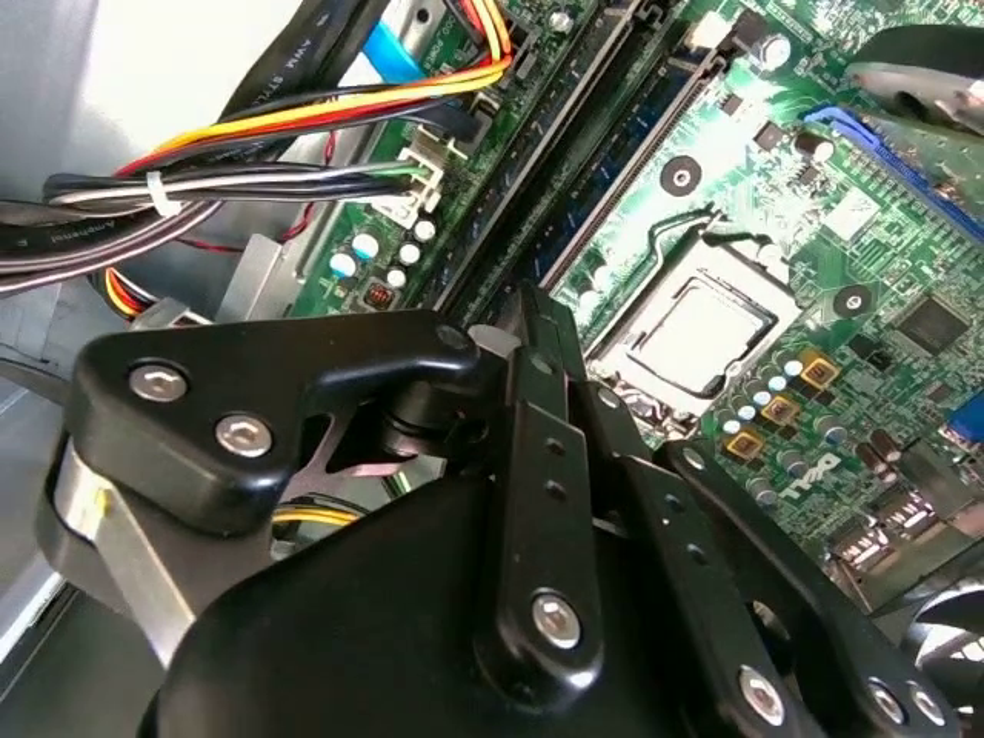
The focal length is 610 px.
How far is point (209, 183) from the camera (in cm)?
12.6
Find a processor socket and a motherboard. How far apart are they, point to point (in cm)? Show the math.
Processor socket: pixel (709, 311), depth ≈ 19.5 cm
Motherboard: pixel (757, 239), depth ≈ 18.6 cm
Gap across the image ≈ 2.4 cm
Depth gap = 19.5 - 18.6 = 0.9 cm
Distance = √(gap across the image² + depth gap²) = √(2.4² + 0.9²) = 2.6 cm
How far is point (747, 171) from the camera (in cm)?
17.7
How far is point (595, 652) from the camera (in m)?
0.065
